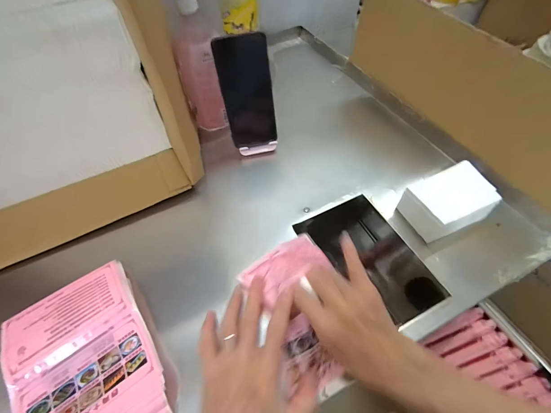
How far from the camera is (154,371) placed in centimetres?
24.8

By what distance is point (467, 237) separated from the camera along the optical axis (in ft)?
1.184

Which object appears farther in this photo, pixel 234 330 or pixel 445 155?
pixel 445 155

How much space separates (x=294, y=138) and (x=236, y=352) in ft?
1.258

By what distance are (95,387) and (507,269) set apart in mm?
479

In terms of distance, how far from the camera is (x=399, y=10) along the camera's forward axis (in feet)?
1.463

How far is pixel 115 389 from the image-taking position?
24.1cm

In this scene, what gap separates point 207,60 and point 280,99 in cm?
18.3

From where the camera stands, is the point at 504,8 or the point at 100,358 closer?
the point at 100,358

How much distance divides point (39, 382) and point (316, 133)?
20.32 inches

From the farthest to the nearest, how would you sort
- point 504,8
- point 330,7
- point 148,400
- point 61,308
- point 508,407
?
1. point 504,8
2. point 330,7
3. point 61,308
4. point 148,400
5. point 508,407

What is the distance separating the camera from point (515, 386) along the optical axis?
0.976ft

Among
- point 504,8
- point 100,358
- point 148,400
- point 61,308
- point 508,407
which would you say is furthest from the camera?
point 504,8

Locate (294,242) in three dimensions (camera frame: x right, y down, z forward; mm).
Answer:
(25, 49, 348)

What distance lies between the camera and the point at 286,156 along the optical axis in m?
0.498

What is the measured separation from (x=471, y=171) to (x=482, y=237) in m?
0.092

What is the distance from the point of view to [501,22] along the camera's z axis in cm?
86.5

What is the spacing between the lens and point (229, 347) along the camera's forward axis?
26.1 centimetres

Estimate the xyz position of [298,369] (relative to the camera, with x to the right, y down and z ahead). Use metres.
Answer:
(0.024, 0.172, 0.272)

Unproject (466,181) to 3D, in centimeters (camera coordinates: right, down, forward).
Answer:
(26.0, -3.4, 35.2)

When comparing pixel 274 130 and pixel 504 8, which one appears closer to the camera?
pixel 274 130

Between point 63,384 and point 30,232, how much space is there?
288 millimetres

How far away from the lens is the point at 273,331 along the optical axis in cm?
25.6
